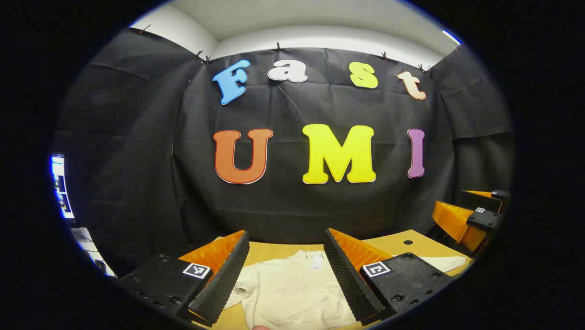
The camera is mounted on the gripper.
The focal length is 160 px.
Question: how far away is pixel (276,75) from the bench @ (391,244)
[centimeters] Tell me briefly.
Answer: About 111.8 cm.

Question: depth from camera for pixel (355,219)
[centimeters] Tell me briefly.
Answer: Its depth is about 63.9 cm.

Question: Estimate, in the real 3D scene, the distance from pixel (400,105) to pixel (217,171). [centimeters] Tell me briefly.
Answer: Looks like 102.5 cm.

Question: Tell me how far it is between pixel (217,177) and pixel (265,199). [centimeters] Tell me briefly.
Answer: I get 25.9 cm.

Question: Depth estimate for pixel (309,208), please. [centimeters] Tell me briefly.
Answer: That's 65.0 cm.

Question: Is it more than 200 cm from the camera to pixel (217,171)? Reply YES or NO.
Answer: NO

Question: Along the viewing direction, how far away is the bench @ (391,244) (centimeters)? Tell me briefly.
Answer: About 52.3 cm from the camera.

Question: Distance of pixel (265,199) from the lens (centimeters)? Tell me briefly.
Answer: I'd estimate 66.2 cm.

